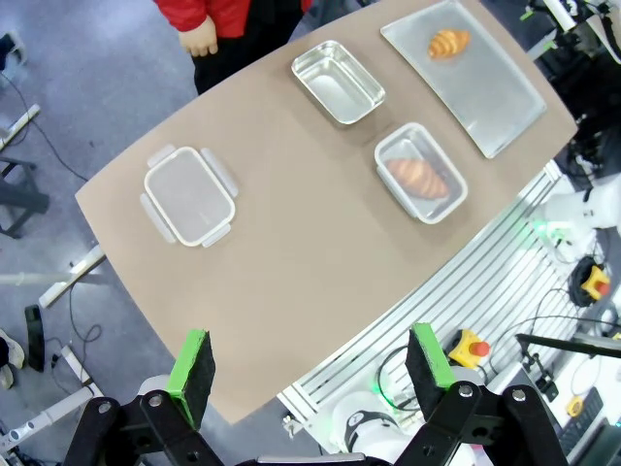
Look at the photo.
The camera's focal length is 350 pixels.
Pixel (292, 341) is 0.0 cm above the table.
